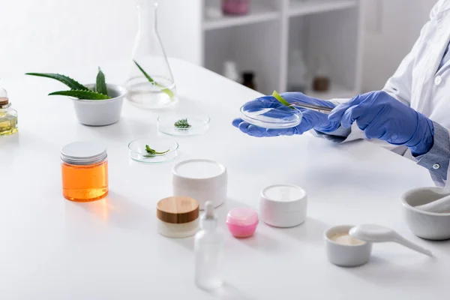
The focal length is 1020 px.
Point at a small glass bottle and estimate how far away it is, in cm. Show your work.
Pixel: (208, 251)
Endpoints: (208, 289), (209, 201)
Apparent span = √((209 - 208)² + (289 - 201)²) = 88 px
Physical span ≈ 10.5 cm
Depth = focal length × physical span / apparent span = 1020 × 10.5 / 88 = 121.7 cm
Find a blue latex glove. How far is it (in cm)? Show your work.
Pixel: (387, 121)
Endpoints: (339, 105), (433, 137)
Apparent span = √((433 - 339)² + (137 - 105)²) = 99 px
Physical span ≈ 14.4 cm
Depth = focal length × physical span / apparent span = 1020 × 14.4 / 99 = 148.4 cm
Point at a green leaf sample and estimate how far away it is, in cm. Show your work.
Pixel: (62, 80)
Endpoints: (26, 73), (88, 88)
Apparent span = √((88 - 26)² + (88 - 73)²) = 64 px
Physical span ≈ 10.5 cm
Depth = focal length × physical span / apparent span = 1020 × 10.5 / 64 = 167.3 cm
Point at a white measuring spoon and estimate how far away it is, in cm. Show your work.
Pixel: (384, 236)
Endpoints: (352, 228), (432, 253)
Apparent span = √((432 - 352)² + (253 - 228)²) = 84 px
Physical span ≈ 10.3 cm
Depth = focal length × physical span / apparent span = 1020 × 10.3 / 84 = 125.1 cm
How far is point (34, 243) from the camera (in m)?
1.296
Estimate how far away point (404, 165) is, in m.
1.510
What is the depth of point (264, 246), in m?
1.295
